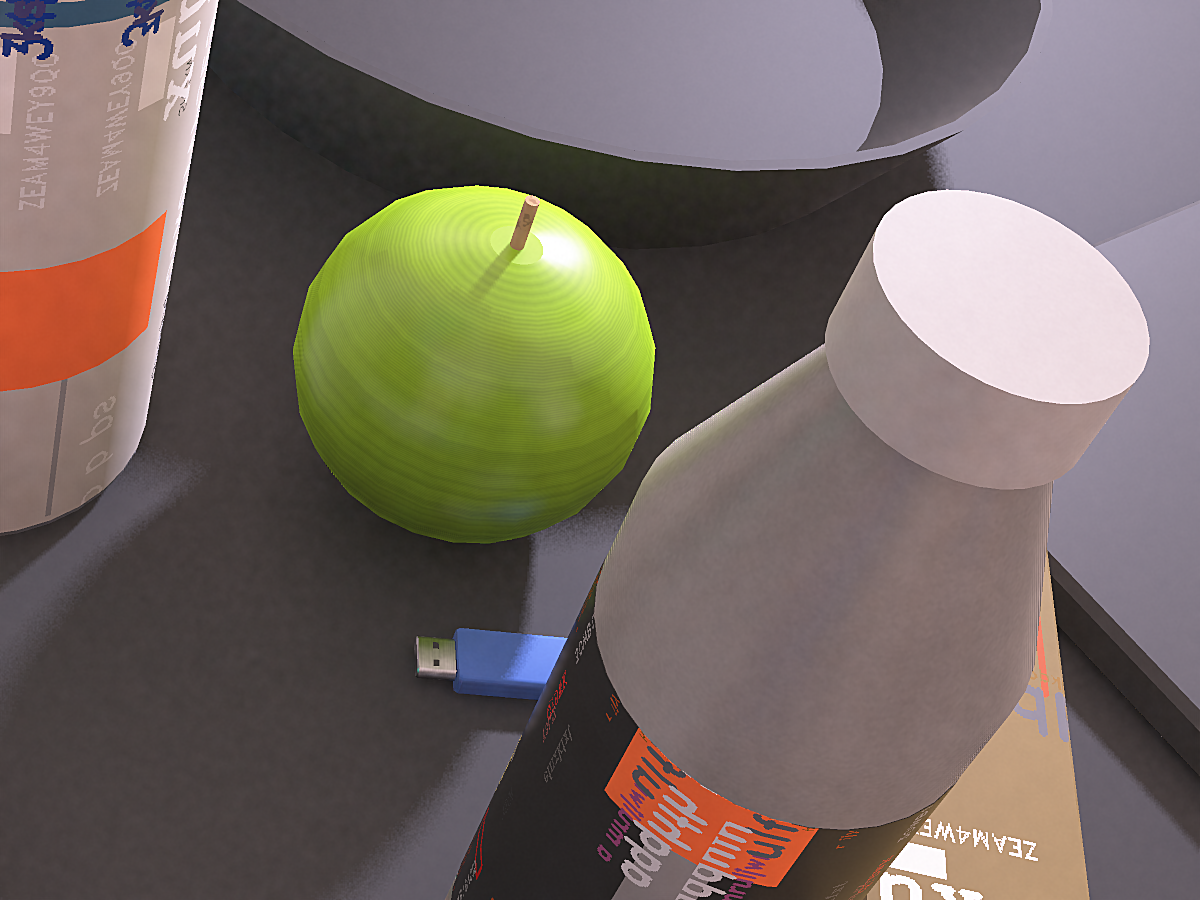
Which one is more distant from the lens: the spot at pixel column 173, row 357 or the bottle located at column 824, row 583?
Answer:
the spot at pixel column 173, row 357
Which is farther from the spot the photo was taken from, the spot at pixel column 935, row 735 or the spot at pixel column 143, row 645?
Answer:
the spot at pixel column 143, row 645
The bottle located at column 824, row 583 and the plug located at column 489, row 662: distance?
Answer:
138 millimeters
